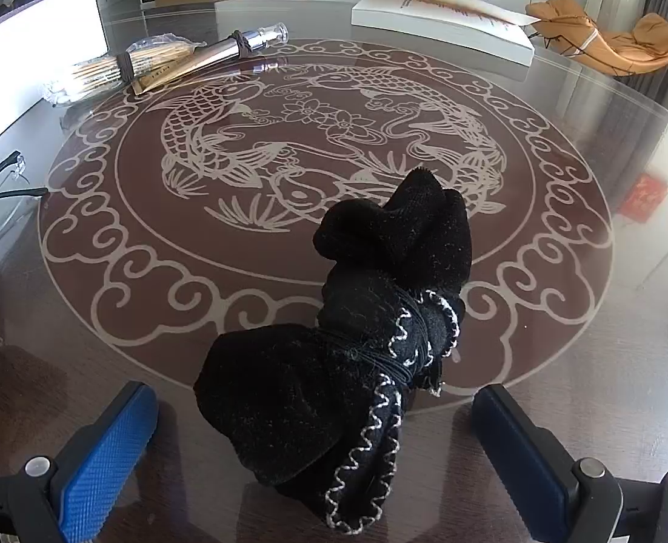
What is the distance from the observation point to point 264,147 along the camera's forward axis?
0.20m

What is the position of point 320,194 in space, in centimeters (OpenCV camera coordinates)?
(-0.6, -3.6, 17.4)

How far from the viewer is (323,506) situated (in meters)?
0.08

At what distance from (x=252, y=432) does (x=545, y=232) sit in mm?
165

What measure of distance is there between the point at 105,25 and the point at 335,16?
0.39 metres

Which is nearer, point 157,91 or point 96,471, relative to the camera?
point 96,471

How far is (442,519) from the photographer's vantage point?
0.304ft

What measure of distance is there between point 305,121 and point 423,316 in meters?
0.16

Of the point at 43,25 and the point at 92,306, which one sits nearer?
the point at 92,306

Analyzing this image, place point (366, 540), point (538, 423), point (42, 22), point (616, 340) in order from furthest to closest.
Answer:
point (42, 22), point (616, 340), point (538, 423), point (366, 540)

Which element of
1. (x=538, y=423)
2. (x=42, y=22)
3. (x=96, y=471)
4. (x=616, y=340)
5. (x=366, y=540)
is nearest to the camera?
(x=96, y=471)

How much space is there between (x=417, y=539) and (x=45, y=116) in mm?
388

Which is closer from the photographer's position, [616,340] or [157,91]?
[616,340]

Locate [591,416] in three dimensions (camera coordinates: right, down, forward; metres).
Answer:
(0.101, 0.055, 0.112)

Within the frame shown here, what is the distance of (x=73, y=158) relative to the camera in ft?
0.64

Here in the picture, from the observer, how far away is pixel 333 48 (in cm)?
30.0

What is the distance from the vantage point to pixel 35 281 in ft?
0.45

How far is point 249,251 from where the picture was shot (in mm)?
151

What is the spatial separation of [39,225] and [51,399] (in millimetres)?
107

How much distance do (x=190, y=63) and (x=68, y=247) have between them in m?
0.19

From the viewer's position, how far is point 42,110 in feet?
0.81

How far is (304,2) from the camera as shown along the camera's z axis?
17.00 inches

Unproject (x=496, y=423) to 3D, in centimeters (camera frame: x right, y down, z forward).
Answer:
(4.8, 4.3, 9.4)
